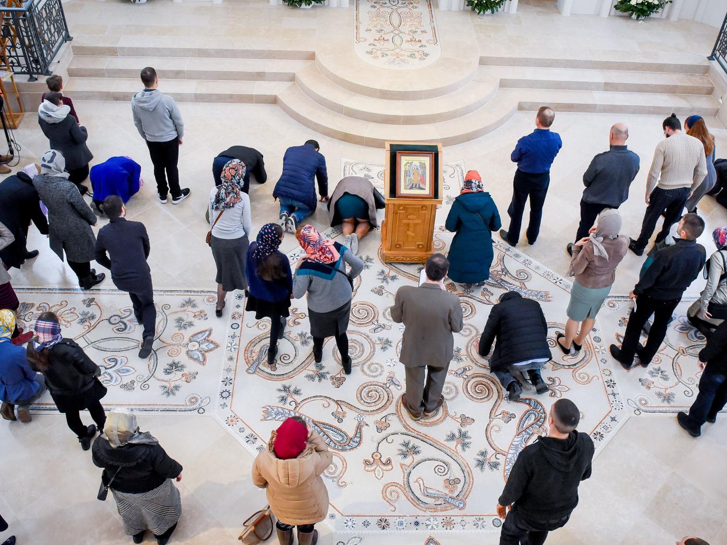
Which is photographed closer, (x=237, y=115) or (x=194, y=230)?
(x=194, y=230)

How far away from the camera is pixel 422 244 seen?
7.80m

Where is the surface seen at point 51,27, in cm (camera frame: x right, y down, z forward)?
(-451, -356, 1041)

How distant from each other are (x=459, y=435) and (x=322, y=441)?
2.03 meters

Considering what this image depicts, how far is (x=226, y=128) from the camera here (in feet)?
32.9

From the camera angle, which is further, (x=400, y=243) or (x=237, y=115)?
(x=237, y=115)

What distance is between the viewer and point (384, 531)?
5550mm

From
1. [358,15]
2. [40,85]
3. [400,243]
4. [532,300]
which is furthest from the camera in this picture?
[358,15]

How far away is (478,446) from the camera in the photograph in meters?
6.16

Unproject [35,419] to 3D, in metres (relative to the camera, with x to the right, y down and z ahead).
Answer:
(-2.83, 1.27, 6.30)

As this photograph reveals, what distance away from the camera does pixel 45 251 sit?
7978 mm

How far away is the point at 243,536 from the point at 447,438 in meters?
1.89

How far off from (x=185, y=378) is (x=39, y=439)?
1.28 m

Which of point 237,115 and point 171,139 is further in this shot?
point 237,115

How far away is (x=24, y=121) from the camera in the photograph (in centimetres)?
999

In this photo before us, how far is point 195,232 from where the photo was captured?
8.29 meters

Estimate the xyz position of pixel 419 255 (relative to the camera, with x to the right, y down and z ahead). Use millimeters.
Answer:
(626, -191, 7871)

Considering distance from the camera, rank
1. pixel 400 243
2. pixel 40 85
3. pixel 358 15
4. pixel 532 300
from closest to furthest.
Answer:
pixel 532 300, pixel 400 243, pixel 40 85, pixel 358 15

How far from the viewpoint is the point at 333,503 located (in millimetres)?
5721

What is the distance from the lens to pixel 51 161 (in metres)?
6.58

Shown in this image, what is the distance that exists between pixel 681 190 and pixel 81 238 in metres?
6.07

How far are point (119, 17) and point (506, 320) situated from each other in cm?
880

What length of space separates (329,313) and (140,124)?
3447mm
